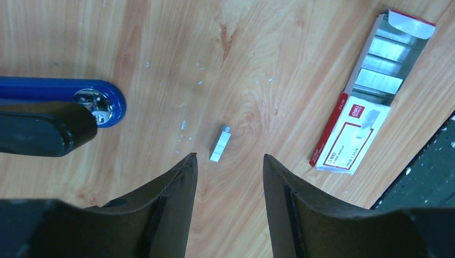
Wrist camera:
Along the camera's viewing axis, the red-and-white box at [402, 32] is 6.2 inches out.
The horizontal offset in the image from the tool tip to the red-and-white box at [402, 32] is 4.7 inches right.
